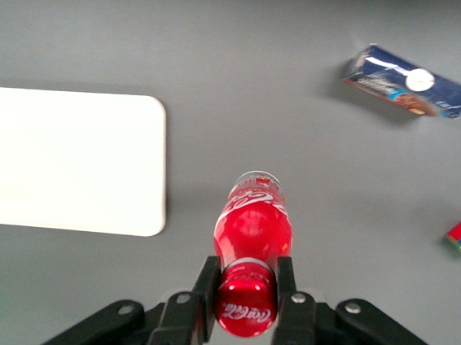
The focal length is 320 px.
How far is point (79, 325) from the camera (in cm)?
9.7
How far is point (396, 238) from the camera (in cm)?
59.0
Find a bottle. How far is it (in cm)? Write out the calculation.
Position in the image: (252, 234)
Edges: (217, 254), (288, 254)
Size in pixels = 288 - 217 = 71 px
Physical size ~ 4.3 cm
Depth = focal length * physical size / size in pixels = 320 * 4.3 / 71 = 19.4 cm
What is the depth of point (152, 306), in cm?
64.2
